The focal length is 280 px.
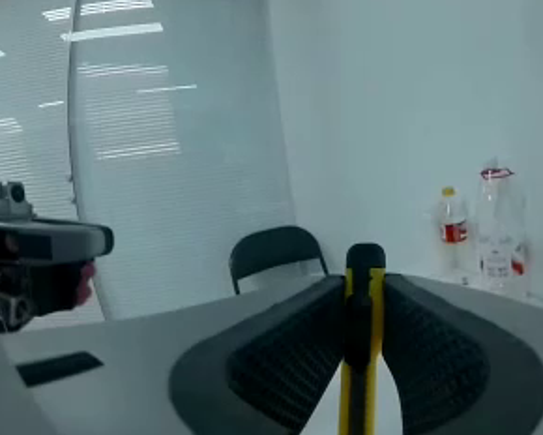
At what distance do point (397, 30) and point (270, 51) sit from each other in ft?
3.18

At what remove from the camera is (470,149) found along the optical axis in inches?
19.57

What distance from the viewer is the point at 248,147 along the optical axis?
1.54m

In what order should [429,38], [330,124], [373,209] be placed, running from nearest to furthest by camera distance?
1. [429,38]
2. [373,209]
3. [330,124]

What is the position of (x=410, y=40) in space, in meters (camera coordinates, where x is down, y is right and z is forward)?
(-0.483, 0.364, 0.606)

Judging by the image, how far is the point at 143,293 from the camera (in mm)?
1613

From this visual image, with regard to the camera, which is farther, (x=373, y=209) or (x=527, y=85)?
(x=373, y=209)

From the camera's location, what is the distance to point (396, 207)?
907mm

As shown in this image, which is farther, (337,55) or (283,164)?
(283,164)

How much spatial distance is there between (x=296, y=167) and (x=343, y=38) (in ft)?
2.39

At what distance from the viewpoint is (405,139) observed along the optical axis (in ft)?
2.48

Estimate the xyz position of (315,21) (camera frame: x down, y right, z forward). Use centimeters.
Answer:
(-114.1, 19.6, 140.7)

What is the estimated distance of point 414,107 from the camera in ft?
2.20

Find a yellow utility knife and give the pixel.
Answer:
[360,383]

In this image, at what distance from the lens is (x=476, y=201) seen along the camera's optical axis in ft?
1.57

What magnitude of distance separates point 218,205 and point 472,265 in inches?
49.44

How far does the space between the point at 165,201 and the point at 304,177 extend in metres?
0.74

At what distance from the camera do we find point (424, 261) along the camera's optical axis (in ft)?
2.58
